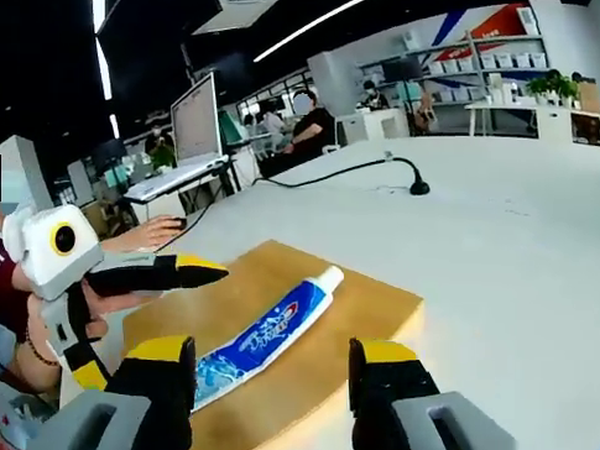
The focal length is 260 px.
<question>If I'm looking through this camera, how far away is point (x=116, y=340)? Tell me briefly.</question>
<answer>Roughly 23.7 centimetres from the viewpoint.</answer>
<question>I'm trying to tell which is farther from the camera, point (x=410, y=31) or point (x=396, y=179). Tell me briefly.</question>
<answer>Looks like point (x=410, y=31).</answer>
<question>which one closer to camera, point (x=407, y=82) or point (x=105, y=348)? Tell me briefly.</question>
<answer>Point (x=105, y=348), it seems.</answer>
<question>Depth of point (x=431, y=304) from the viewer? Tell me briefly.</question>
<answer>19.8 centimetres, roughly.</answer>
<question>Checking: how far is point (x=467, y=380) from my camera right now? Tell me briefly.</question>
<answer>Somewhere near 12.3 centimetres.</answer>
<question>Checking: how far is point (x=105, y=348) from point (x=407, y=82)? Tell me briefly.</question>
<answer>It comes to 416.1 centimetres.</answer>
